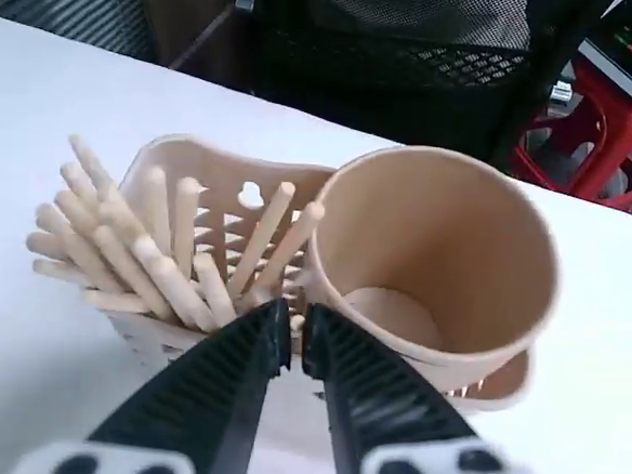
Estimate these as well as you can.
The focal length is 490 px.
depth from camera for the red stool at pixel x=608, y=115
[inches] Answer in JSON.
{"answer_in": 48.1}
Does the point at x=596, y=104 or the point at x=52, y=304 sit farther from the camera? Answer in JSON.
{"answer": "point at x=596, y=104"}
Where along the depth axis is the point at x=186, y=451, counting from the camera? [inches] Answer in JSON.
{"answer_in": 3.2}
